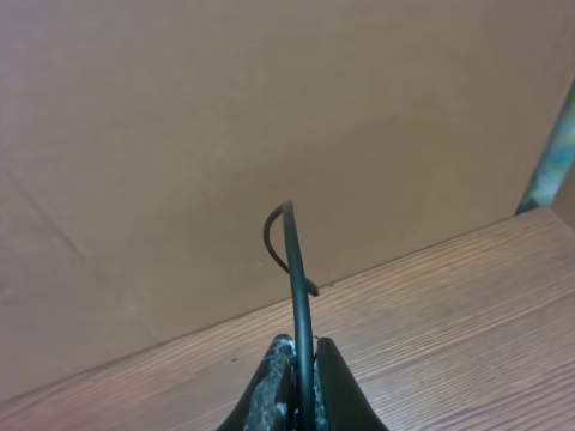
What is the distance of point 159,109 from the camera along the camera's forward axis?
0.381m

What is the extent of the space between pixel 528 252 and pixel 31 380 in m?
0.834

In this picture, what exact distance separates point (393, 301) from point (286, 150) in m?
0.329

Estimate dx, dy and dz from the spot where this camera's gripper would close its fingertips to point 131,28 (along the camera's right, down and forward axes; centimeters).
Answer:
(-13.4, -18.9, 23.1)

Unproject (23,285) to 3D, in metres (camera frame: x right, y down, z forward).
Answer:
(-0.320, 0.085, 0.490)

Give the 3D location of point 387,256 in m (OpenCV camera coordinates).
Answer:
(0.175, 0.072, 0.668)

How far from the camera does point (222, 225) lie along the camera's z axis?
51.1 centimetres

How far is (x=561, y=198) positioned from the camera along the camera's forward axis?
2.156ft

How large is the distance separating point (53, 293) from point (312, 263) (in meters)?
0.356

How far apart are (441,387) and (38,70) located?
58.8 cm

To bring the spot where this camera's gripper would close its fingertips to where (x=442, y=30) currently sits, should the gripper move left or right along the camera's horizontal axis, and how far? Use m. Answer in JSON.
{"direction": "right", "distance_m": 0.157}

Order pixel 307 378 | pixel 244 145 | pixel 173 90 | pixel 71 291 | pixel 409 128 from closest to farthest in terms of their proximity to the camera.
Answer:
pixel 307 378 → pixel 173 90 → pixel 244 145 → pixel 409 128 → pixel 71 291

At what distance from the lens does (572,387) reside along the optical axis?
49.6 cm

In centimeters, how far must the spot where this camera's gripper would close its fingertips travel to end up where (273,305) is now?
58.2

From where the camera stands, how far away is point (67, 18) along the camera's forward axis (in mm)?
310

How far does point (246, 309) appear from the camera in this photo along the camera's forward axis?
65.7cm

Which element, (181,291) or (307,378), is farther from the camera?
(181,291)

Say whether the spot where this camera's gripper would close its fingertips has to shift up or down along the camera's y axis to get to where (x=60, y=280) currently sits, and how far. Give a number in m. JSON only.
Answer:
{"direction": "down", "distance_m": 0.047}

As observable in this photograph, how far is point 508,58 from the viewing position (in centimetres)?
43.9

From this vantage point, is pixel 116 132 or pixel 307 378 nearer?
pixel 307 378

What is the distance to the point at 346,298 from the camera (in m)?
0.646

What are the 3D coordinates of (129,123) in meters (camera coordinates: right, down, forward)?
(-0.151, -0.088, 0.383)

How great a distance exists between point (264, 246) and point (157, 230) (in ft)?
0.488

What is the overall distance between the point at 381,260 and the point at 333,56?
1.281ft

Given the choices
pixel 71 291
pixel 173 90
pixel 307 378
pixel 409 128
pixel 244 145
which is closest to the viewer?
pixel 307 378

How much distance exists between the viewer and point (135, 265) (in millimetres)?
519

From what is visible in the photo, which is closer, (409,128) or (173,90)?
(173,90)
